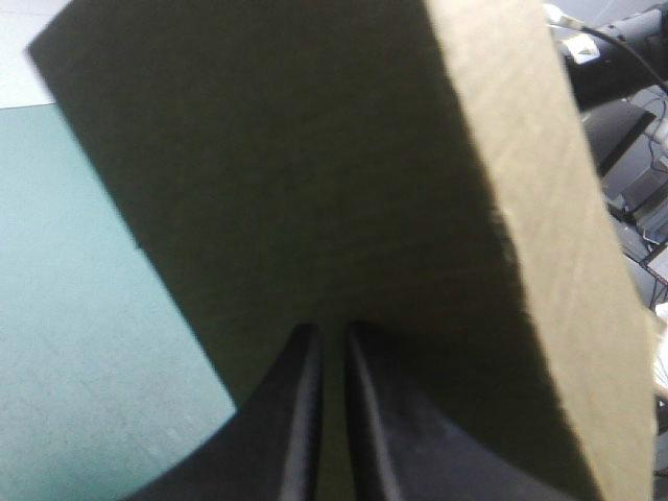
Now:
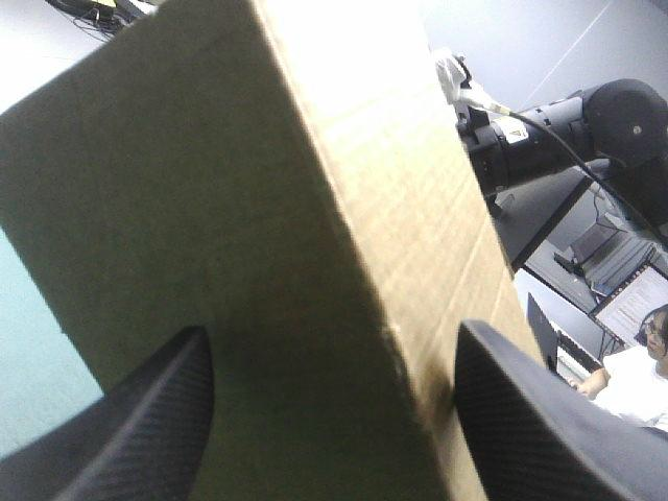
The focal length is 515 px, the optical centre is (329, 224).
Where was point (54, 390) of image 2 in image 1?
[115, 334]
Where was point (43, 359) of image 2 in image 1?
[102, 305]
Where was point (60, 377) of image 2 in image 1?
[119, 321]
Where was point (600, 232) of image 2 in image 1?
[654, 178]
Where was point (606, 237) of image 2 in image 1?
[661, 183]
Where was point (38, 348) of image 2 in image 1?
[97, 294]
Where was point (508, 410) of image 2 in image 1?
on the gripper
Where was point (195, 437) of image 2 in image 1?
on the gripper
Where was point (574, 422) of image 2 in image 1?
on the gripper
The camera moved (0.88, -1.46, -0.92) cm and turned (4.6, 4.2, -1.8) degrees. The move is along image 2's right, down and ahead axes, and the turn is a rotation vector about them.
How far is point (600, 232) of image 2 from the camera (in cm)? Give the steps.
In image 1: (654, 178)
Lens distortion: small
Without the rotation = (654, 178) rotated by (-4.6, -4.2, 1.8) degrees = (603, 230)
Shift in x = 603 − 600 = 3 px, too small to triangulate
Depth ≈ 360.0 cm
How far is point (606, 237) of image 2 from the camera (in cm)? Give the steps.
In image 1: (661, 183)
Lens distortion: small
Without the rotation = (661, 183) rotated by (-4.6, -4.2, 1.8) degrees = (610, 235)
Shift in x = 610 − 606 = 4 px, too small to triangulate
Depth ≈ 358.6 cm
